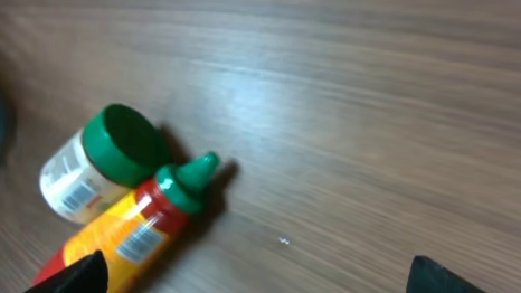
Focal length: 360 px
side shift to align with the label at x=79, y=192:
Left: 0.133 m.
side shift to align with the barcode at x=144, y=239:
Left: 0.081 m.
the barcode at x=144, y=239 forward separation from the fingertips along the gripper's axis:
0.133 m.
